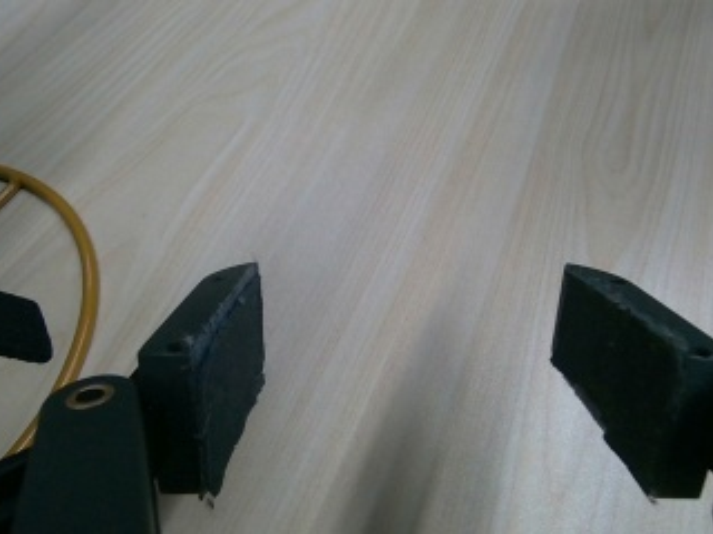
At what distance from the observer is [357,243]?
0.610 ft

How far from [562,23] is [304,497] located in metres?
0.258

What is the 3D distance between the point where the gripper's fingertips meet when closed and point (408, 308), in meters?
0.060

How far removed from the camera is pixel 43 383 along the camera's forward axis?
6.30 inches

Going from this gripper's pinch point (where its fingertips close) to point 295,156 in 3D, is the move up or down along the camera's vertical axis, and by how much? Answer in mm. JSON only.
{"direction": "up", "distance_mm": 55}

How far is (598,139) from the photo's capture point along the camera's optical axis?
0.694ft

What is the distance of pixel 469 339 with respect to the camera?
0.166 meters

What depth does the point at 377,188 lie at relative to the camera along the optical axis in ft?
0.652

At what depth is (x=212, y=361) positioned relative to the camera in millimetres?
76

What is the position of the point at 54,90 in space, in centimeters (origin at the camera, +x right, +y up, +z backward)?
(-14.3, 8.4, -23.0)

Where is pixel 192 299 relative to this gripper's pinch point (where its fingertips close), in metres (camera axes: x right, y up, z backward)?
(-0.042, 0.002, 0.026)

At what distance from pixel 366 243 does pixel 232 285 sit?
0.325 feet

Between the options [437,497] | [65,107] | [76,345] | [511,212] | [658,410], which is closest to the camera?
[658,410]

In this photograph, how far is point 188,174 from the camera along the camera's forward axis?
0.667ft

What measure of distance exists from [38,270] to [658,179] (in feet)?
0.817

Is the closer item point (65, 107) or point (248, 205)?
point (248, 205)

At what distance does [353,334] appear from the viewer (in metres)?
0.167

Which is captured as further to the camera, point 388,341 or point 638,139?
point 638,139

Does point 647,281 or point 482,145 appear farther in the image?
point 482,145

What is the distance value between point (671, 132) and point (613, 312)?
0.177 metres

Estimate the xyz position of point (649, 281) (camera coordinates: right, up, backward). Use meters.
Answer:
(0.109, -0.005, -0.176)

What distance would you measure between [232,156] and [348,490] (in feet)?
0.460

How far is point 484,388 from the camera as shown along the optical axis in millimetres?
158

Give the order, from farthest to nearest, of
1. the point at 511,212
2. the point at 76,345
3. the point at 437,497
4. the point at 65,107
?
1. the point at 65,107
2. the point at 511,212
3. the point at 76,345
4. the point at 437,497

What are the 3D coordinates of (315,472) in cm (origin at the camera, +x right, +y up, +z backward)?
(-1.2, -6.2, -14.6)

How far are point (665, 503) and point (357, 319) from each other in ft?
0.356

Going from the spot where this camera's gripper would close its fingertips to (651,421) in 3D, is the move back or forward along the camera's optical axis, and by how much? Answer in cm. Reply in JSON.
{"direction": "back", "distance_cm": 4.0}
